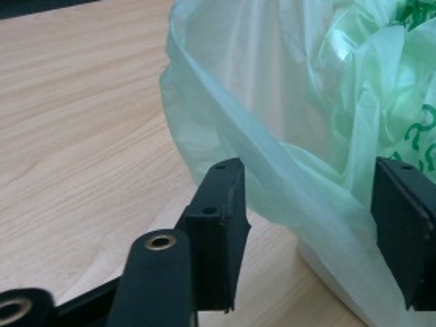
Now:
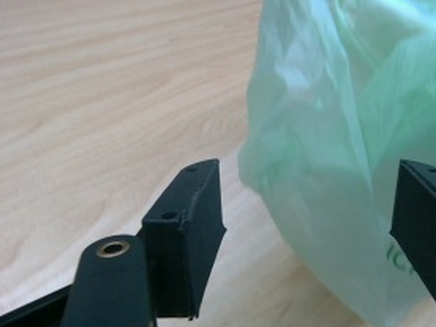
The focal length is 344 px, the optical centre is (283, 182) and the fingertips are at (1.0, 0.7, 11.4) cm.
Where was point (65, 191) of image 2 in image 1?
[60, 235]
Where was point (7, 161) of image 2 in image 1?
[2, 206]
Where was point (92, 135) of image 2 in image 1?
[86, 173]
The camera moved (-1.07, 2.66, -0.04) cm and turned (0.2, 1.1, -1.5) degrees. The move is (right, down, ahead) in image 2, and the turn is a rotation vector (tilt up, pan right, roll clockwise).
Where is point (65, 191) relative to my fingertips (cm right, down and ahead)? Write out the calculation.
In image 1: (60, 235)
Lens distortion: small
With the camera's turn undone = (60, 235) rotated by (-0.2, -1.1, 1.5) degrees = (49, 231)
Parallax in y = 231 - 191 = 40 px
Pixels from centre = 231 - 182 = 49 px
Depth = (focal length × move down - pixels from centre × move ahead) / parallax = (344 × 2.66 - 49 × (-0.04)) / 40 = (915.04 - (-1.96)) / 40 = 917 / 40 = 22.9 cm
Right of the camera = (x - centre x) × depth / focal length = (65 - 283) × 22.9 / 344 = -14.5 cm
Down from the camera = (y - centre y) × depth / focal length = (191 - 182) × 22.9 / 344 = 0.6 cm
From the fingertips = (right, down, depth) - fingertips = (-14.5, 0.6, 22.9) - (1.0, 0.7, 11.4) = (-15.5, -0.1, 11.5) cm
Between the fingers? no
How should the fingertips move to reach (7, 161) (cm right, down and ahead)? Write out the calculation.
In image 1: (2, 206)
Lens distortion: small
With the camera's turn undone = (2, 206) rotated by (-0.2, -1.1, 1.5) degrees = (-10, 200)
Parallax in y = 200 - 161 = 39 px
Pixels from centre = 200 - 182 = 18 px
Depth = (focal length × move down - pixels from centre × move ahead) / parallax = (344 × 2.66 - 18 × (-0.04)) / 39 = (915.04 - (-0.72)) / 39 = 915.76 / 39 = 23.5 cm
Right of the camera ≈ -19.1 cm
Down from the camera ≈ -1.4 cm
From the fingertips = (right, down, depth) - fingertips = (-19.1, -1.4, 23.5) - (1.0, 0.7, 11.4) = (-20.1, -2.1, 12.1) cm
Between the fingers? no
